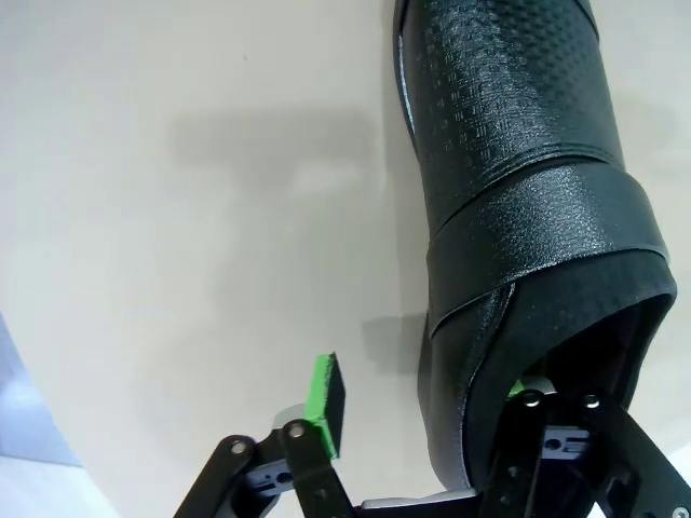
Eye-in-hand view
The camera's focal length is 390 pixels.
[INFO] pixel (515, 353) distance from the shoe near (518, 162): 45 millimeters
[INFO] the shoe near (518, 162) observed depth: 85 millimeters
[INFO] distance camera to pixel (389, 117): 147 millimeters
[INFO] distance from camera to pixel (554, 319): 76 millimeters
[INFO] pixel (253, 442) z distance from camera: 98 millimeters
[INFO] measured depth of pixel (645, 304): 89 millimeters
